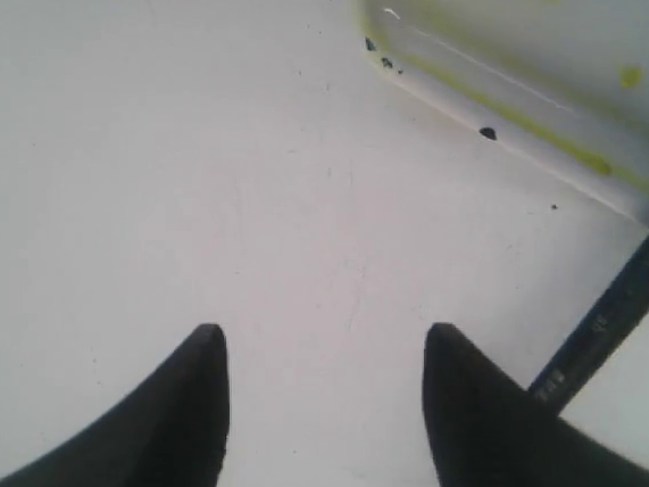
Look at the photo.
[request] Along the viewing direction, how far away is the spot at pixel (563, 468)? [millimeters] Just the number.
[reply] 70
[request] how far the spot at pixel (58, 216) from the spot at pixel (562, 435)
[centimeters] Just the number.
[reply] 33.6
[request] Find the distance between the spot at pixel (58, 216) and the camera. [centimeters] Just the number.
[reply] 34.7
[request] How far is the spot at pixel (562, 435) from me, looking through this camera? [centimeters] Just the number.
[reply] 7.8
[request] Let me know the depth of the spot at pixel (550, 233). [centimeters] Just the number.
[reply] 17.6
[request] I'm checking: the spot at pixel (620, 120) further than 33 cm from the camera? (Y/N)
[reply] N.
